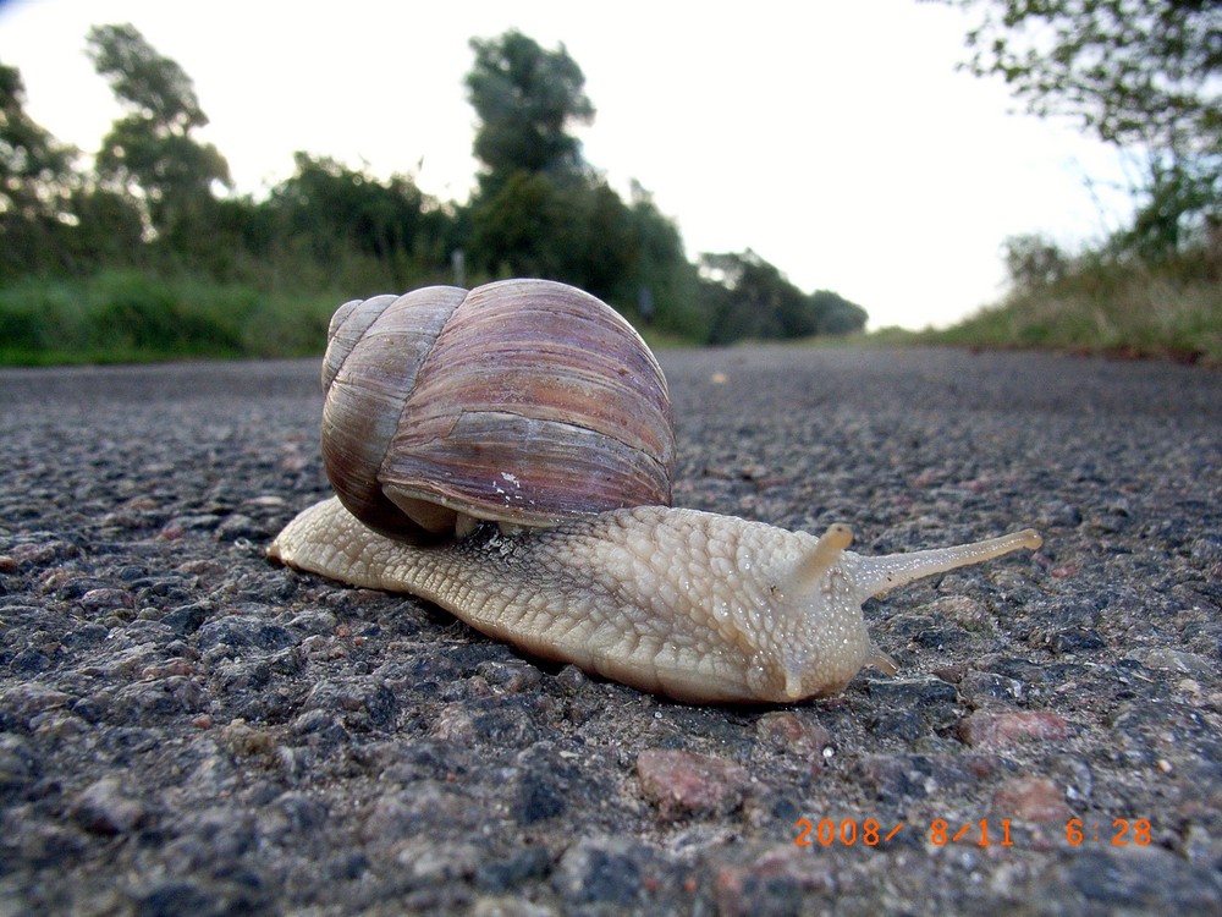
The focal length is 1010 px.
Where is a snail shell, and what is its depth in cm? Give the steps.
Pixel: (490, 410)
Edge pixels: (324, 405), (671, 412)
Size in the image = √((671 − 324)² + (412 − 405)²) = 347 px
Real size ≈ 4.0 cm
Depth = focal length × real size / size in the image = 1010 × 4.0 / 347 = 11.6 cm
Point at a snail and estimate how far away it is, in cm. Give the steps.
Pixel: (568, 506)
Edge pixels: (324, 378), (892, 665)
Size in the image = √((892 − 324)² + (665 − 378)²) = 636 px
Real size ≈ 7.2 cm
Depth = focal length × real size / size in the image = 1010 × 7.2 / 636 = 11.4 cm
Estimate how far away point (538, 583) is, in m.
0.110
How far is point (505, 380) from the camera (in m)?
0.114
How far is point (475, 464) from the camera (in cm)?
11.3
